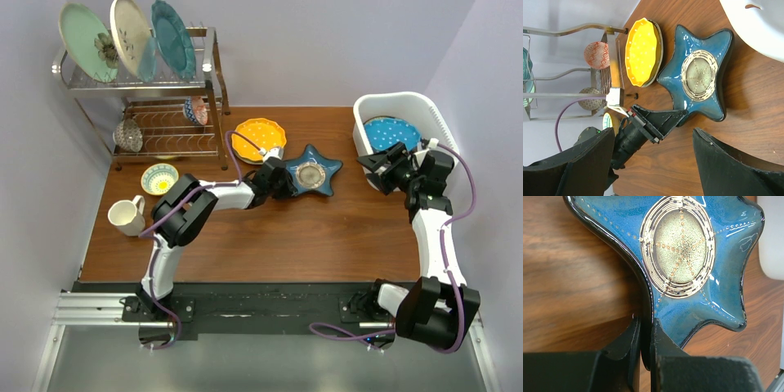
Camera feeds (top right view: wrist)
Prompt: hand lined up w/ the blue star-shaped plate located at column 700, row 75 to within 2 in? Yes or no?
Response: no

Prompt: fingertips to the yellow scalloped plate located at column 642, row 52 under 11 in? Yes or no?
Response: no

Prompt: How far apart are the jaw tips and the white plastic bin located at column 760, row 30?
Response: The gap is 4.5 in.

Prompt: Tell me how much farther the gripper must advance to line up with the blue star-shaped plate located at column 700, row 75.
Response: It's 7.0 in.

